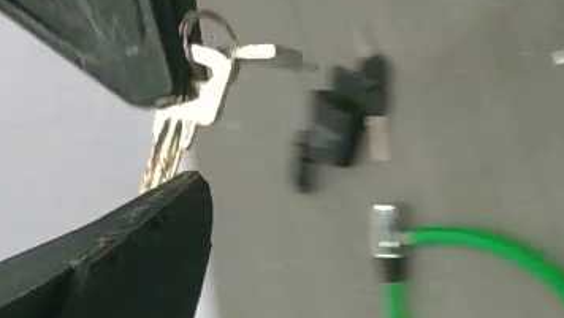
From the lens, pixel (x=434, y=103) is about 486 millimeters away.
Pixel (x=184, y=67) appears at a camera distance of 155 millimeters.
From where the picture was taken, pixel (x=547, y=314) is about 403 millimeters away.
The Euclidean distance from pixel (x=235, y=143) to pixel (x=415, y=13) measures 293 millimeters.
